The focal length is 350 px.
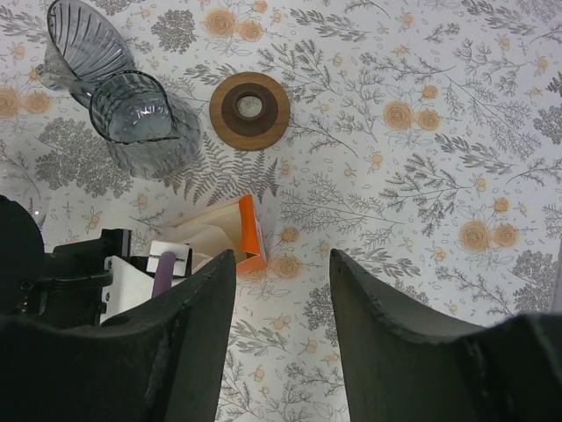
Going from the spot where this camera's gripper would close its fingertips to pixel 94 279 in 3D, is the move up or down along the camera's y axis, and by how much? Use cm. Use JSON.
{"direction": "down", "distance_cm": 2.0}

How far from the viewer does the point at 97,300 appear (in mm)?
215

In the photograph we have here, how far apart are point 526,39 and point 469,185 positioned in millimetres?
228

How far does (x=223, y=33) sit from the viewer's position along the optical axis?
447 millimetres

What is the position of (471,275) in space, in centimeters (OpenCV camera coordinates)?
(23.3, 7.6, 42.6)

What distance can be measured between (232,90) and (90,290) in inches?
11.63

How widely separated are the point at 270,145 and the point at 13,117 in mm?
319

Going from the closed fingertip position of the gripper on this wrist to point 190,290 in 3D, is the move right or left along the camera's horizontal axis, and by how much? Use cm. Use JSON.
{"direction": "left", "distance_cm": 2.5}

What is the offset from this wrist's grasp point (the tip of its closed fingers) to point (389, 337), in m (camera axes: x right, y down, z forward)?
(0.022, 0.004, -0.083)

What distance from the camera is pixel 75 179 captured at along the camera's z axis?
415mm

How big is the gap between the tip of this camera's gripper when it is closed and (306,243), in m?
0.273

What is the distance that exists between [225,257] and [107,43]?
403 mm

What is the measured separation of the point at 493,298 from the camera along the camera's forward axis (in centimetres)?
42.3

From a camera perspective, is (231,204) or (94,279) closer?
(94,279)

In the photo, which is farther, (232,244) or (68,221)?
(68,221)

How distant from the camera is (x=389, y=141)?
441 millimetres

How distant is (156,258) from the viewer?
186 millimetres

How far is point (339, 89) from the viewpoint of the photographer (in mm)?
446

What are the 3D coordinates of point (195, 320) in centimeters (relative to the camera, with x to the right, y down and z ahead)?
(-2.2, 2.6, 8.5)

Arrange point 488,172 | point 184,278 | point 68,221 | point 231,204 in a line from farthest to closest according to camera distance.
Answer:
point 488,172, point 68,221, point 231,204, point 184,278

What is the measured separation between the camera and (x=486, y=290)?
424 millimetres

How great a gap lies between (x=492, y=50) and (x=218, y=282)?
0.527 meters

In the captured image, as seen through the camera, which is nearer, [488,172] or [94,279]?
[94,279]

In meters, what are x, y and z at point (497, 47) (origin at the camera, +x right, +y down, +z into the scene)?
(0.291, -0.228, 0.465)

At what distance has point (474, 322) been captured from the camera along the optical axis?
419mm

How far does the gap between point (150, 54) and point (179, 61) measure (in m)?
0.038

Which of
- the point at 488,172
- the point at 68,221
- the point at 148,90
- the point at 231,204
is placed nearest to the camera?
the point at 231,204
